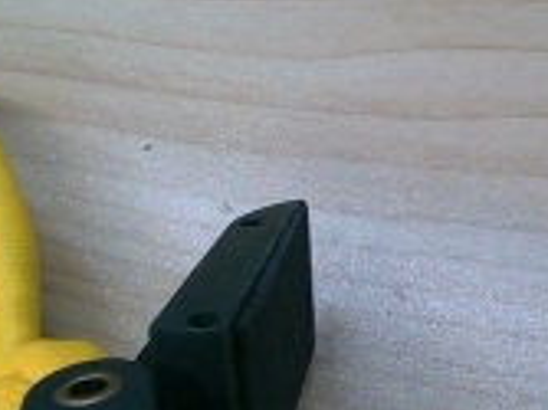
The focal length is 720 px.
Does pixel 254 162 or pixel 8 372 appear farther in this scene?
pixel 254 162

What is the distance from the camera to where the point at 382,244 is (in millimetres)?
115

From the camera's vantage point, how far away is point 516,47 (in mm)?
131

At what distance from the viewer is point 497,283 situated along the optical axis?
0.354 ft

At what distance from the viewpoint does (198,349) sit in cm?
6.7

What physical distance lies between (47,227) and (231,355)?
70 mm

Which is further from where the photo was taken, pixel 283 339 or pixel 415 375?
pixel 415 375

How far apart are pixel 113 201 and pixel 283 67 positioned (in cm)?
3.9

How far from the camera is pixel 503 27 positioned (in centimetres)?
13.4

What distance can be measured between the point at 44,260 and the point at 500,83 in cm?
8.4

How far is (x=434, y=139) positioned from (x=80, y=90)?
67 mm

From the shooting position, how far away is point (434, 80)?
131 millimetres

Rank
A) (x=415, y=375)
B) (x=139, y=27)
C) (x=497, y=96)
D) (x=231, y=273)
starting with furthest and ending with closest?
(x=139, y=27), (x=497, y=96), (x=415, y=375), (x=231, y=273)

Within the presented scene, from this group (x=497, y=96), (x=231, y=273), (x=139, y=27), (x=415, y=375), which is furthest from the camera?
(x=139, y=27)

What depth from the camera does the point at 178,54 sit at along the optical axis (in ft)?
0.474

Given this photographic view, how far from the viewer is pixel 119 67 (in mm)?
145

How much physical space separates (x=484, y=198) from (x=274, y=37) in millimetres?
54

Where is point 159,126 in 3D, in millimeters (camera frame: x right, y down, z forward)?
(-19, -14, 136)

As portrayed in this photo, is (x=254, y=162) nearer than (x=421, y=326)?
No

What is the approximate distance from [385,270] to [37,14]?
0.297 feet

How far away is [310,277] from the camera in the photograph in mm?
96

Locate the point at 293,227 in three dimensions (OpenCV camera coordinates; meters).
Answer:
(0.003, 0.003, 0.088)

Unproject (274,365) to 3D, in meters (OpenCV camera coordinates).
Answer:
(0.000, 0.017, 0.077)
